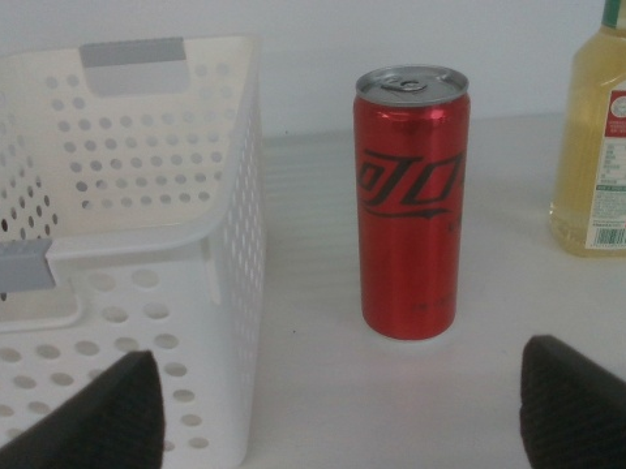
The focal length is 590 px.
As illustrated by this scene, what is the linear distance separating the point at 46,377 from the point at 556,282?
298 millimetres

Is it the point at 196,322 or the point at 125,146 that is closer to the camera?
the point at 196,322

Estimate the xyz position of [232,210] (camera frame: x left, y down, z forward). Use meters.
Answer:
(0.032, -0.010, 0.238)

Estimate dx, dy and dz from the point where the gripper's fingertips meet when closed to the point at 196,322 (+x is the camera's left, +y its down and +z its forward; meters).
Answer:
(0.050, 0.003, 0.097)

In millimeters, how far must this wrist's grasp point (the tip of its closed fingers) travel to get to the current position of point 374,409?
194

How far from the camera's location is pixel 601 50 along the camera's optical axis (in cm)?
33.3

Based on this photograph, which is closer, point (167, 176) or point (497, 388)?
point (497, 388)

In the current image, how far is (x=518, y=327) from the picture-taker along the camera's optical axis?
1.124 feet

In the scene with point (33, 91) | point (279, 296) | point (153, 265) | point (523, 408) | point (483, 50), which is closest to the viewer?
point (523, 408)

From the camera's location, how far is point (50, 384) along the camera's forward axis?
0.222 meters

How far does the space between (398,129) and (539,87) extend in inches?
15.82

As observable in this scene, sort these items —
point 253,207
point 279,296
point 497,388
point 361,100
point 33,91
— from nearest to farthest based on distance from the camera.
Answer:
1. point 361,100
2. point 497,388
3. point 253,207
4. point 279,296
5. point 33,91

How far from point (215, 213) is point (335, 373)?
0.519ft

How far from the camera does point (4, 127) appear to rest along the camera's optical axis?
0.399 meters

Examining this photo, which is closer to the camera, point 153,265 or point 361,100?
point 153,265

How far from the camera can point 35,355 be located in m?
0.213

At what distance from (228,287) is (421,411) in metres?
0.132

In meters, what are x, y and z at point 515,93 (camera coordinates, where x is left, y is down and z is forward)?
(-0.208, -0.145, 0.601)

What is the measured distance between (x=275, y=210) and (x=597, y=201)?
0.798 feet

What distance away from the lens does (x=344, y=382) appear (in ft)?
1.050

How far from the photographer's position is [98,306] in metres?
0.204

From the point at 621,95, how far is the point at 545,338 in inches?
10.52

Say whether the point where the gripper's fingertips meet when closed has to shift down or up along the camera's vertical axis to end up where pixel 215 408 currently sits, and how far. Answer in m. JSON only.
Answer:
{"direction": "down", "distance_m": 0.045}

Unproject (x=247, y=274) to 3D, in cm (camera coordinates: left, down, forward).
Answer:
(3.3, 2.0, 29.3)

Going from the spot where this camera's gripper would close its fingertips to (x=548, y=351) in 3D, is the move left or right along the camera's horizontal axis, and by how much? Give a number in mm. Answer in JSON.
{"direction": "right", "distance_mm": 34}

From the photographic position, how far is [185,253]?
0.637 feet

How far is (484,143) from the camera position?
0.571 metres
